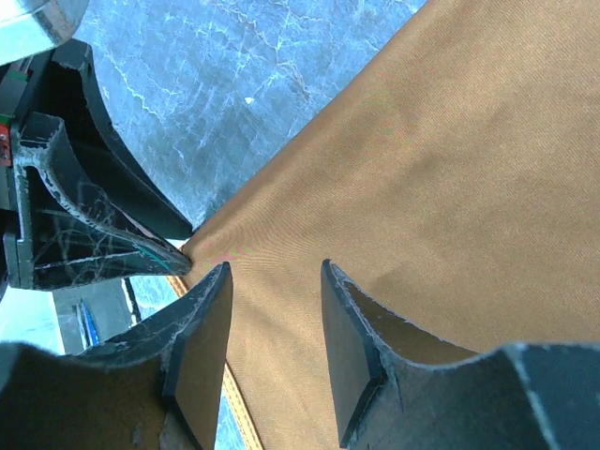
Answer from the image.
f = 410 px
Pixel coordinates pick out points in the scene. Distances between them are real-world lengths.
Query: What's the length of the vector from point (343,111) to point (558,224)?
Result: ~9.5 centimetres
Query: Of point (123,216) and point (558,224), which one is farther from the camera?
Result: point (123,216)
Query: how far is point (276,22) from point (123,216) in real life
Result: ~12.7 centimetres
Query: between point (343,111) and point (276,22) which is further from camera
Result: point (276,22)
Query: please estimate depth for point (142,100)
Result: ~28.8 centimetres
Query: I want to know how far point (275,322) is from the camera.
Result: ~20.5 centimetres
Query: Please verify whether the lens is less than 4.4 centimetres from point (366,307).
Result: no
